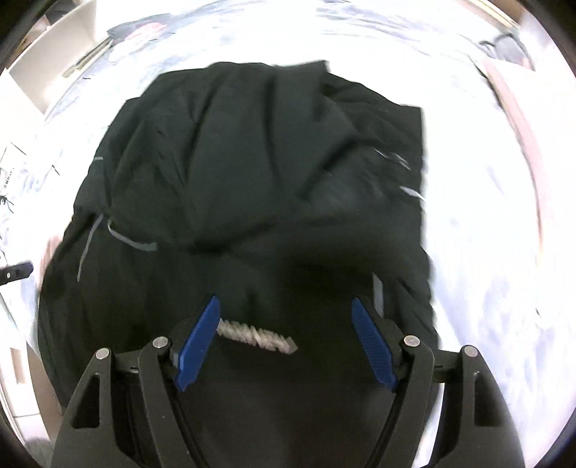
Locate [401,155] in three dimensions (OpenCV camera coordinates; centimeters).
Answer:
(11.7, -9.0, 20.0)

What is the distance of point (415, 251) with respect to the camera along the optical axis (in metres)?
0.171

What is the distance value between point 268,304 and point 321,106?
0.180 meters

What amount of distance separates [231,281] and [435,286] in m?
0.193

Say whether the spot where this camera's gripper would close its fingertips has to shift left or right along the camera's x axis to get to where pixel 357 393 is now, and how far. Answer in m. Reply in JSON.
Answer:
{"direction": "right", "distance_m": 0.053}

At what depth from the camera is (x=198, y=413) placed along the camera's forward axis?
0.446 feet

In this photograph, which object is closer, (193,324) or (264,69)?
(193,324)

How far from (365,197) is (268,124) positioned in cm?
10.8

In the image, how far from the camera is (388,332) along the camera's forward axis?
0.080m

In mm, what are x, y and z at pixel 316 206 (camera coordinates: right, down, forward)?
(23, -31, 192)

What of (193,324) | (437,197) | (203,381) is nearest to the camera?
(193,324)

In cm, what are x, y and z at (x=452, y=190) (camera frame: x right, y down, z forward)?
(19.4, -6.0, 20.9)

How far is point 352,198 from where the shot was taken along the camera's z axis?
18.9 cm

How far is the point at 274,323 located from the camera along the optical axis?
0.166 metres

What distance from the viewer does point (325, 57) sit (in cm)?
27.1

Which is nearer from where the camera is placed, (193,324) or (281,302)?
(193,324)

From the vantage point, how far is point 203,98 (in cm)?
16.8

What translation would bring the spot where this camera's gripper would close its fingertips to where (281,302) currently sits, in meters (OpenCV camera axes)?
(-0.008, 0.013, 0.042)

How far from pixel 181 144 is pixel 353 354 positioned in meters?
0.233

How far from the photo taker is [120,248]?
188 mm

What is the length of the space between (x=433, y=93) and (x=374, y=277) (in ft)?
1.127

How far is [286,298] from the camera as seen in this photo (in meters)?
0.172

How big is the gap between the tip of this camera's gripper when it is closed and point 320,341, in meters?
0.057

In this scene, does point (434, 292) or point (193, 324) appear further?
point (434, 292)

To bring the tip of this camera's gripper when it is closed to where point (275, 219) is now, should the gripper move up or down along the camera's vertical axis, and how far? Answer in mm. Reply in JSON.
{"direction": "up", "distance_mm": 55}

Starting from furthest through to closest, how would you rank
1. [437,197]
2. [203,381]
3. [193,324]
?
[437,197] → [203,381] → [193,324]

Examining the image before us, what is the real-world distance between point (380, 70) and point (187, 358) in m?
0.430
